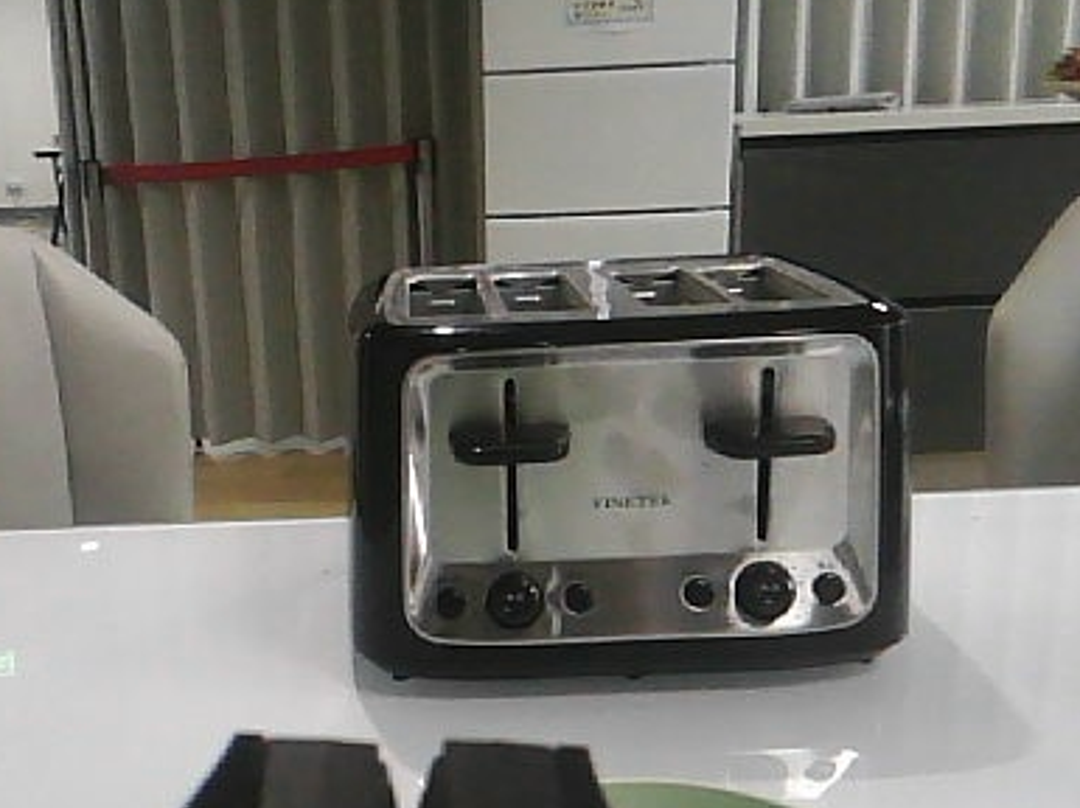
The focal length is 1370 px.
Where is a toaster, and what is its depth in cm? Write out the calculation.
Pixel: (632, 472)
Endpoints: (355, 475), (904, 458)
Apparent size = √((904 - 355)² + (475 - 458)²) = 549 px
Physical size ≈ 24.9 cm
Distance = focal length × physical size / apparent size = 1370 × 24.9 / 549 = 62.1 cm
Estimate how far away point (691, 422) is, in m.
0.619
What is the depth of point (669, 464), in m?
0.625
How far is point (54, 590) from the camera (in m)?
0.821
